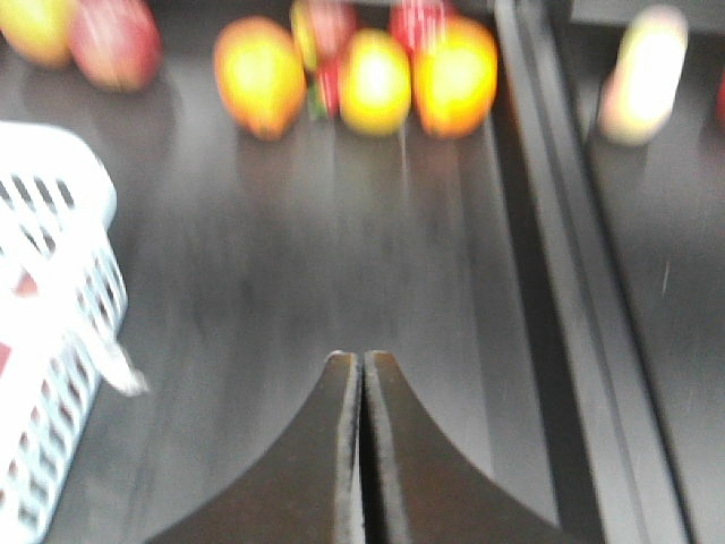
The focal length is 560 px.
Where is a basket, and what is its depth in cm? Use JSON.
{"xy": [59, 329], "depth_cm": 33.4}
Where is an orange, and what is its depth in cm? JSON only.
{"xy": [257, 62], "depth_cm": 57.3}
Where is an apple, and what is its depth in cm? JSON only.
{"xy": [114, 44], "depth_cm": 60.5}
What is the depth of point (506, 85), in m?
0.620
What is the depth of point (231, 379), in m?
0.458
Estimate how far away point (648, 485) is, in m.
0.379
